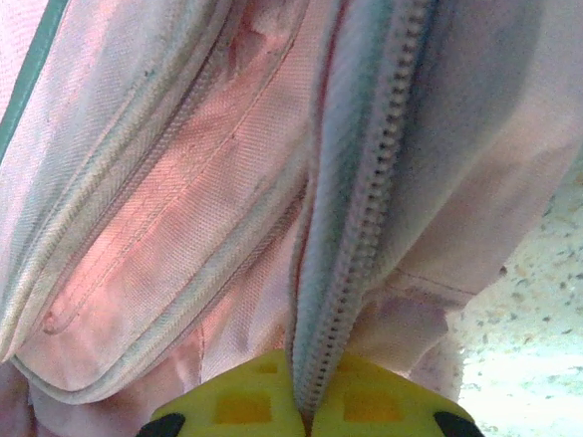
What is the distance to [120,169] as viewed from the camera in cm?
11.0

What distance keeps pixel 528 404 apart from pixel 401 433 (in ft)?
0.305

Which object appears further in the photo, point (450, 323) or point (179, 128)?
point (450, 323)

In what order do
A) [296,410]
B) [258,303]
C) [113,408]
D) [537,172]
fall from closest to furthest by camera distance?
[296,410] < [537,172] < [258,303] < [113,408]

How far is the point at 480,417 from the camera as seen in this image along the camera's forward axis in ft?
0.432

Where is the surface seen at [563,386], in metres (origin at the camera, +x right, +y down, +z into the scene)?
(0.084, 0.052, 0.116)

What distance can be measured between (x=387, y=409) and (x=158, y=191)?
8.7cm

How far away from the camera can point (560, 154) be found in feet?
0.308

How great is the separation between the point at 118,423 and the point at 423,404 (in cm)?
15.1

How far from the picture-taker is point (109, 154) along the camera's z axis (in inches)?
4.16

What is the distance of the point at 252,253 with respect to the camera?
0.374ft

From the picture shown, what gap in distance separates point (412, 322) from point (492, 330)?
1.72 inches

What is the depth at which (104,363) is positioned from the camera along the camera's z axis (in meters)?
0.148

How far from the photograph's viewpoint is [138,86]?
0.098 meters

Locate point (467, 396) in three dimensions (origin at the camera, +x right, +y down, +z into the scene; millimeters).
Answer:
(62, 63, 133)

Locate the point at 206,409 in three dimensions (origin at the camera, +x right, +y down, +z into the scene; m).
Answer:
(-0.014, 0.032, 0.065)

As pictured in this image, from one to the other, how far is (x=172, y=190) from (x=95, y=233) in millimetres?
30

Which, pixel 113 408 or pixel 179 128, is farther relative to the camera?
pixel 113 408

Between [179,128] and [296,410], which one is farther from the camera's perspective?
[179,128]

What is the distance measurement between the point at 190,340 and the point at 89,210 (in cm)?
5.4

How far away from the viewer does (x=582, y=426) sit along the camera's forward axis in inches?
4.52

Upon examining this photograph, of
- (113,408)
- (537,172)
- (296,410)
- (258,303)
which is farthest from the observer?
(113,408)

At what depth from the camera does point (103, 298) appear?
0.141 meters
